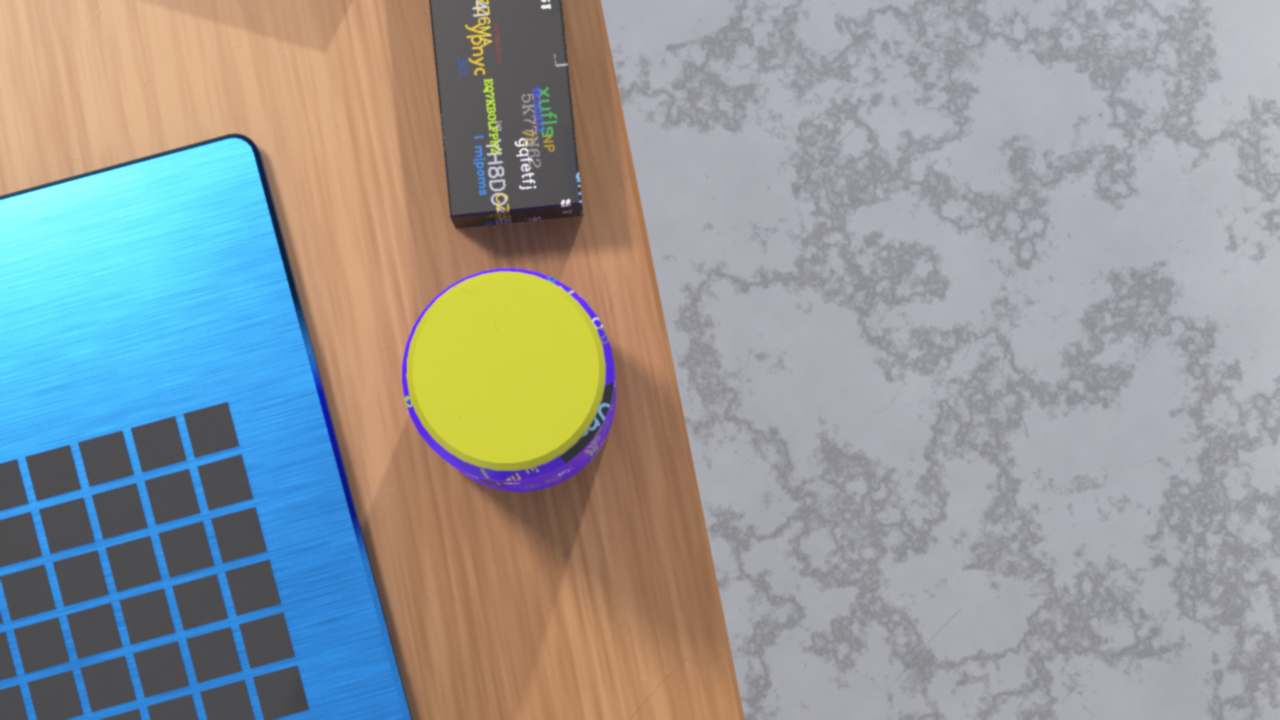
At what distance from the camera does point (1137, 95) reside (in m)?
2.066

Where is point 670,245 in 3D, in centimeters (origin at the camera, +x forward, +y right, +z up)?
(206.0, 1.8, 6.7)

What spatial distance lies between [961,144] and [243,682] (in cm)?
94.1

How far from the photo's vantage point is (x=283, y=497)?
4.006 feet

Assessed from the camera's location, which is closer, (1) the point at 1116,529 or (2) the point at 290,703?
(2) the point at 290,703

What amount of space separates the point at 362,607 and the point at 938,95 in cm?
92.3

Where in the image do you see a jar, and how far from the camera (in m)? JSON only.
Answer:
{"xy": [510, 379], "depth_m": 1.099}

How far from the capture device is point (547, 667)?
48.38 inches

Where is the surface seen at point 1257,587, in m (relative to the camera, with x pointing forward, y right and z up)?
(2.046, 0.361, -0.133)

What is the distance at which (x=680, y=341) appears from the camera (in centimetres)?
205.6

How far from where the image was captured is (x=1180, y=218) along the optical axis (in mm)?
2061

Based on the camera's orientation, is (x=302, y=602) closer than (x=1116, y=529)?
Yes

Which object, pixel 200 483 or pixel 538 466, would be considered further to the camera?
pixel 200 483

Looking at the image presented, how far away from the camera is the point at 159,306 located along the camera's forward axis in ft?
4.021

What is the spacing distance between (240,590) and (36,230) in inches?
5.72

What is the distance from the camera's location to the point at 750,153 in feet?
6.771

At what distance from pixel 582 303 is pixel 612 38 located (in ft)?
3.163

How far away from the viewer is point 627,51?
2068 millimetres
